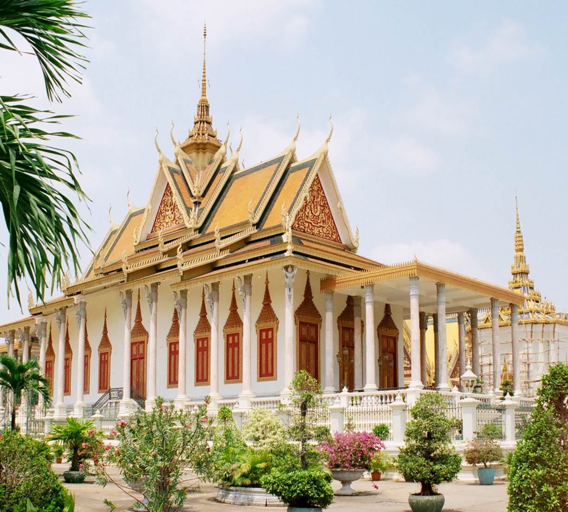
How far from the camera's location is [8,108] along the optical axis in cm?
801

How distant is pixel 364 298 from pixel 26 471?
54.6ft

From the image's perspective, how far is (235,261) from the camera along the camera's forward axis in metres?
23.1

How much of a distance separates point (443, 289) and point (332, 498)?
10.9 m

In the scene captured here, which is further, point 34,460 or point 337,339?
point 337,339

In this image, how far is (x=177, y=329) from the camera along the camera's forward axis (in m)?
25.7

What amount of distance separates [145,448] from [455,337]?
3360 centimetres

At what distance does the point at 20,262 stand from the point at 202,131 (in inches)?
955

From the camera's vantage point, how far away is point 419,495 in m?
10.5

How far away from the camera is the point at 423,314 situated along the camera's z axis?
26031 millimetres

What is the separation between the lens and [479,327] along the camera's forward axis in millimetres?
41125

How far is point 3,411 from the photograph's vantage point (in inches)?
1296

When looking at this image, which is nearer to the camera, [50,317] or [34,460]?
[34,460]

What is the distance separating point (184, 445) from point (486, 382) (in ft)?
112

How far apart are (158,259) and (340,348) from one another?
674cm

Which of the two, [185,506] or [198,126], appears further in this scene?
[198,126]

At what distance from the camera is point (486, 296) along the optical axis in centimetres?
2217

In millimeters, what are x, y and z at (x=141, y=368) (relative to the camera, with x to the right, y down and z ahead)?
(-4966, 3937, 27016)

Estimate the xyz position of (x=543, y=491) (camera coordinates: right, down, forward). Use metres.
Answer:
(2.47, 2.25, 7.38)

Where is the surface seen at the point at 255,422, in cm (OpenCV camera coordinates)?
(-51, 300, 1397)

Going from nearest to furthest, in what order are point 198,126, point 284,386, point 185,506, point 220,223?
point 185,506
point 284,386
point 220,223
point 198,126

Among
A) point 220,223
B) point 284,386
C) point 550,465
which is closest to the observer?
point 550,465

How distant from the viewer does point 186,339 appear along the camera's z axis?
80.7 ft
